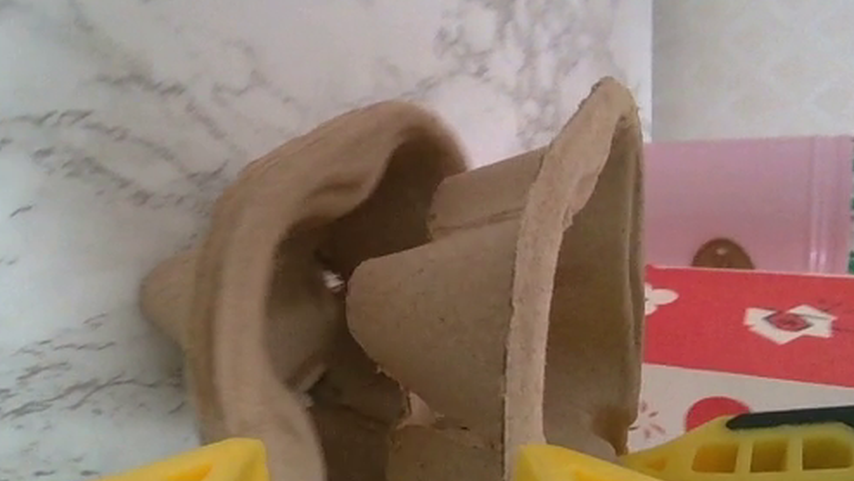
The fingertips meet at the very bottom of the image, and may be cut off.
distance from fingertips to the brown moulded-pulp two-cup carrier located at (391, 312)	45 millimetres
